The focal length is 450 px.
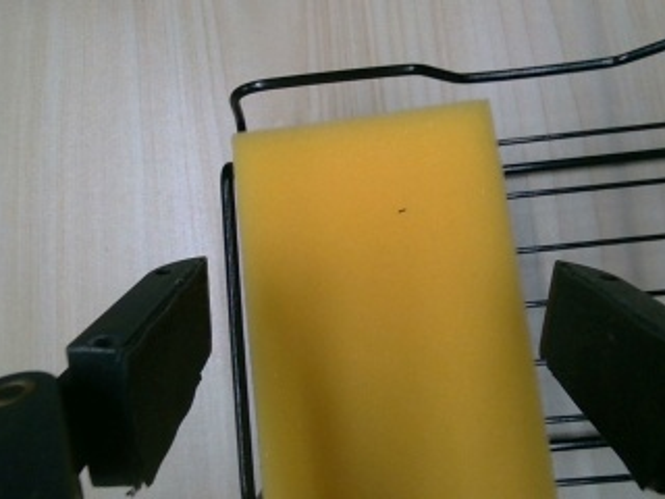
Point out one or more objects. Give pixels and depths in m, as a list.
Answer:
- sponge (381, 312): 0.111 m

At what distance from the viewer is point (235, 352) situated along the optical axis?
0.182m

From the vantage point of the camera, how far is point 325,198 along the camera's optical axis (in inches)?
4.59

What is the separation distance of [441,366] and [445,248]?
0.029m

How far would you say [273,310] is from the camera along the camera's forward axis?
113 mm

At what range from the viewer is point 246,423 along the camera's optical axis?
0.588 feet

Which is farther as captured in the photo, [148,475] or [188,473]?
[188,473]

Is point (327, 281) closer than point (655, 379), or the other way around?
point (655, 379)

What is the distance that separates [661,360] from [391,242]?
0.061 m

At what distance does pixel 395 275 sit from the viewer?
0.369 ft

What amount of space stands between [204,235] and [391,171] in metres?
0.101

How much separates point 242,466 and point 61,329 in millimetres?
95

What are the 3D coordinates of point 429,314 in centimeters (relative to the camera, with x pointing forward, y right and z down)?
(11.0, 2.4, 1.6)

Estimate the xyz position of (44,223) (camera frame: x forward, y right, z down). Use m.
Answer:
(0.195, -0.125, -0.011)

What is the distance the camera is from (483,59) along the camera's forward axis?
0.188 meters

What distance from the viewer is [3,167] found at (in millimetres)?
199

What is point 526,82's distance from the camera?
18.5cm

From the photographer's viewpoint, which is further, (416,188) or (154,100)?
(154,100)
